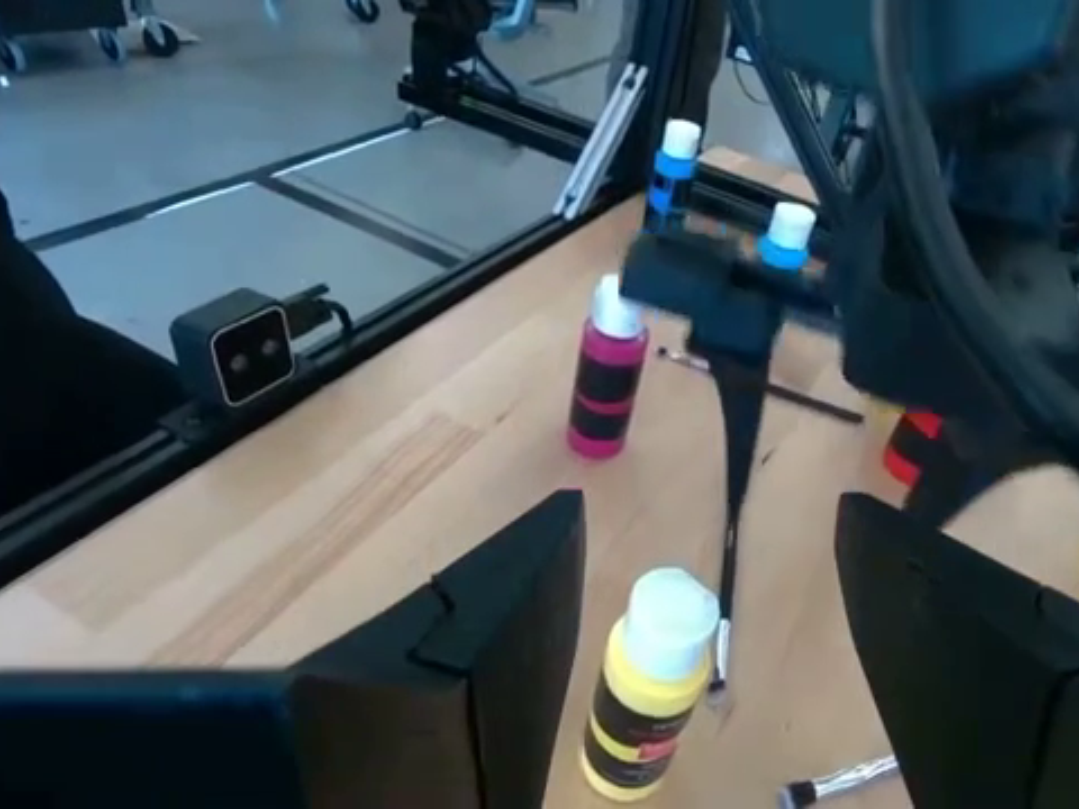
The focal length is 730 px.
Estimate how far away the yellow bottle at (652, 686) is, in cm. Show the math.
True size ≈ 3.1 cm
Edge pixels: (603, 670), (697, 701)
Size in the image = √((697 − 603)² + (701 − 670)²) = 99 px
Depth = focal length × true size ÷ size in the image = 730 × 3.1 ÷ 99 = 22.9 cm
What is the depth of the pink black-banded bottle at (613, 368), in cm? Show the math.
True size ≈ 3.1 cm
Edge pixels: (581, 361), (640, 374)
Size in the image = √((640 − 581)² + (374 − 361)²) = 60 px
Depth = focal length × true size ÷ size in the image = 730 × 3.1 ÷ 60 = 37.7 cm
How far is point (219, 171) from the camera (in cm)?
230.5
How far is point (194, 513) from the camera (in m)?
0.328
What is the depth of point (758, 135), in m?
2.517
